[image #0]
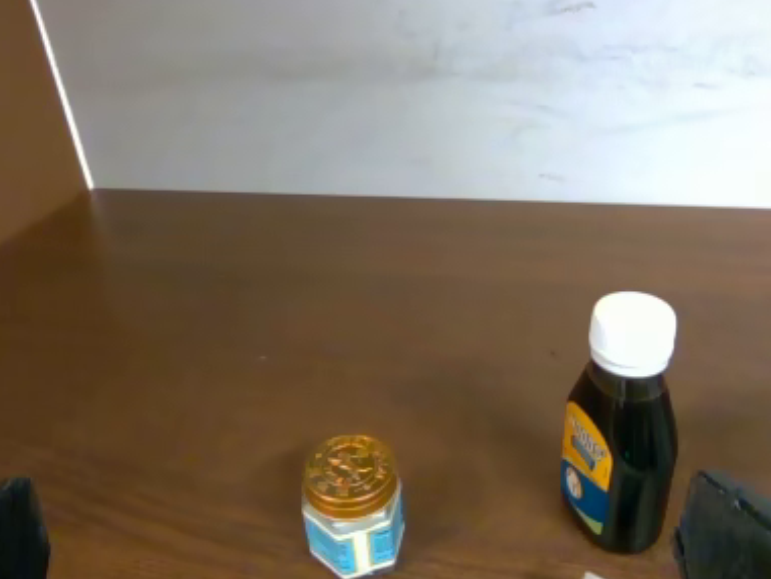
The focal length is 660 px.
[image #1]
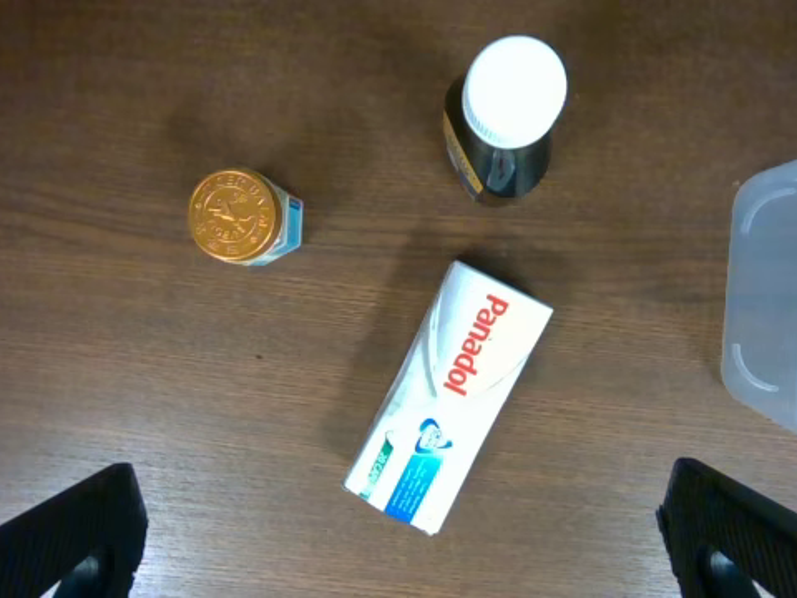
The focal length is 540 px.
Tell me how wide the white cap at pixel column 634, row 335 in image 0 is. 3.0 centimetres.
